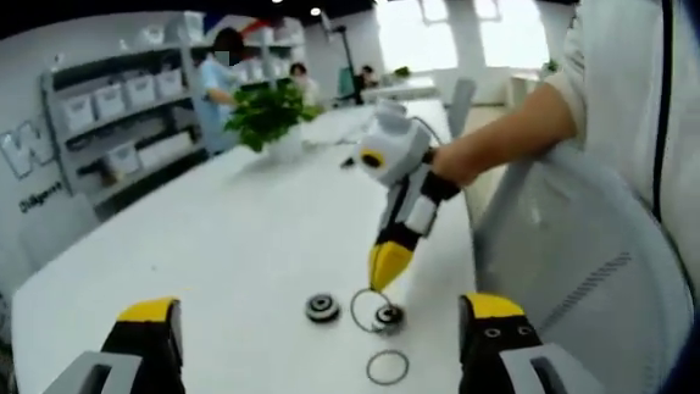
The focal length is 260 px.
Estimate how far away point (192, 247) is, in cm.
52.5
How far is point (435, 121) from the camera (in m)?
1.101
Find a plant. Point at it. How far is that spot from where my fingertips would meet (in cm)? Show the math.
Where the fingertips would meet: at (323, 301), depth: about 11.6 cm
Plant: at (265, 115), depth: about 86.2 cm
Ahead = object depth - fingertip depth = 86.2 - 11.6 = 74.6 cm
Right of the fingertips: about -17.8 cm
Down from the fingertips: about -28.0 cm
Straight-line distance = sqrt(ahead^2 + right^2 + down^2) = sqrt(74.6^2 + (-17.8)^2 + (-28.0)^2) = 81.6 cm
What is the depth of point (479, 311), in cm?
8.2
